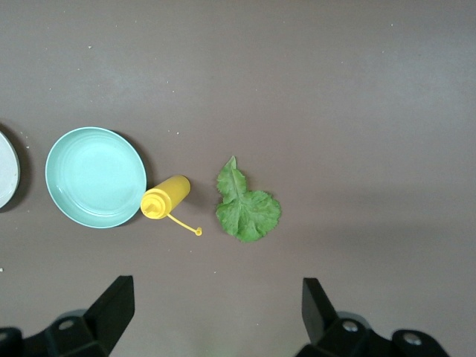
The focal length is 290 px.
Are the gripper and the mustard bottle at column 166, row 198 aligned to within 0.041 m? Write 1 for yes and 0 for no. 0
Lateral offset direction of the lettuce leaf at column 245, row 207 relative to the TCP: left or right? Right
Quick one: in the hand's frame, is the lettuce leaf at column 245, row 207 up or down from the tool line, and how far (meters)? Down 0.041 m
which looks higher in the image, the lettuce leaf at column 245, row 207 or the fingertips The lettuce leaf at column 245, row 207
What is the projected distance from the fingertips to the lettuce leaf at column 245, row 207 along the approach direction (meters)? 0.393 m
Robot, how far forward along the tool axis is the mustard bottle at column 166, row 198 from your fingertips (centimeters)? 26.6 cm
